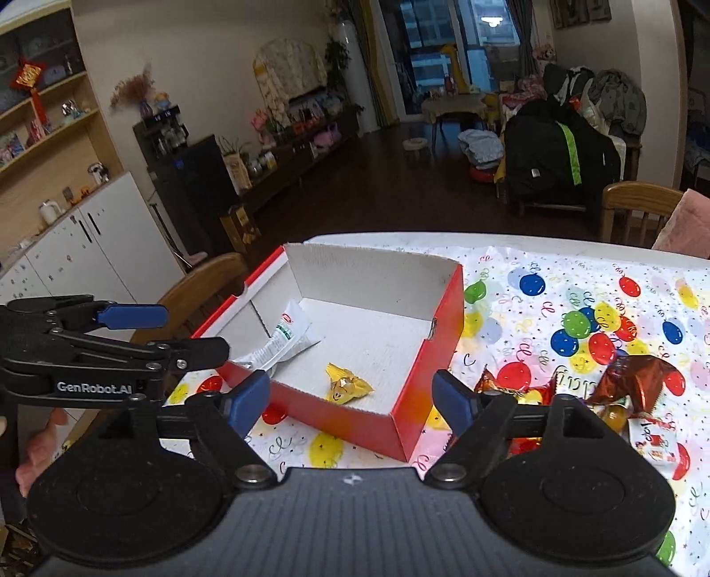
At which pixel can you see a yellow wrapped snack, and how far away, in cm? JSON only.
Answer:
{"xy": [344, 386], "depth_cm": 36.5}

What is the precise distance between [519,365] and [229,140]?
291.3 centimetres

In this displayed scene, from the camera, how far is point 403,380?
0.385 metres

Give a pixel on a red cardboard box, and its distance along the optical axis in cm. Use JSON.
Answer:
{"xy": [443, 319], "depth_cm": 32.8}

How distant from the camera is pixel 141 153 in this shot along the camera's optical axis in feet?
6.084

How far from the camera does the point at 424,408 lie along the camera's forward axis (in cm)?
31.3

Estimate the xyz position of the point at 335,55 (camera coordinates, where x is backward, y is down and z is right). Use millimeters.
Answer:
(-3469, -3102, -200)

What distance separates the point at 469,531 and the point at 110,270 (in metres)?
2.016

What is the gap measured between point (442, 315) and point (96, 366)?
29.1 centimetres

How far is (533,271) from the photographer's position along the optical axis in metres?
0.465

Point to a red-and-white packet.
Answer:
(656,444)

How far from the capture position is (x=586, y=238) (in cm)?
148.8

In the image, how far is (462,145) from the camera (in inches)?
90.70

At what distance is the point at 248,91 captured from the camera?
2632 mm

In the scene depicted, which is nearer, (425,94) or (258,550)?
(258,550)

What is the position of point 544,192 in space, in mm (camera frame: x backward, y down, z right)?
(-1552, -575, 1071)

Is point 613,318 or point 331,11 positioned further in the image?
point 331,11

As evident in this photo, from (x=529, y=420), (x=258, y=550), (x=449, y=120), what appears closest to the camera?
(x=258, y=550)

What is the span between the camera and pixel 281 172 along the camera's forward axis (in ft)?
9.245

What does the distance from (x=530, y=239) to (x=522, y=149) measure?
129.1 cm

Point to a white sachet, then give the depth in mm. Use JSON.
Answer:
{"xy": [284, 337], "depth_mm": 420}

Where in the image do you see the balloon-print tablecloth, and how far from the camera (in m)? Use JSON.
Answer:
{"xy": [577, 284], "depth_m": 0.418}
